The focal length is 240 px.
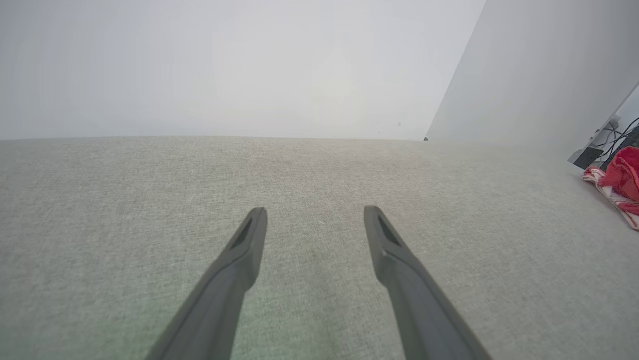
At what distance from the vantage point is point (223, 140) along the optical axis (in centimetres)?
29.5

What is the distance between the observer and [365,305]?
0.142 metres

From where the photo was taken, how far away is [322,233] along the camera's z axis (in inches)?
7.10

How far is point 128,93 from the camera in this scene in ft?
1.373

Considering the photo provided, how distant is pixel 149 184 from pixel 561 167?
623 mm

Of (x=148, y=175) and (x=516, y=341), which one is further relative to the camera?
(x=148, y=175)

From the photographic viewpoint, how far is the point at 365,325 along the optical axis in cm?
13.3

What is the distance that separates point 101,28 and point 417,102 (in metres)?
0.643

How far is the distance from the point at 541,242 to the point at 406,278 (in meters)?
0.233

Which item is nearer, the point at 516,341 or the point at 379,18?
the point at 516,341

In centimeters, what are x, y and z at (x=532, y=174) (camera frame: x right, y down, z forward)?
(31.9, -2.4, 35.4)

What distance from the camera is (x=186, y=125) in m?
0.484

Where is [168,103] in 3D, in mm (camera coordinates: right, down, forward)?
(-283, -164, 450)

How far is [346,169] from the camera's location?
10.55 inches

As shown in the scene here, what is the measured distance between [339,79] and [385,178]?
346mm

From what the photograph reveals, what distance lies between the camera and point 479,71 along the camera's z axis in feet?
2.143

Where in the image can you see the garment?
(619, 182)
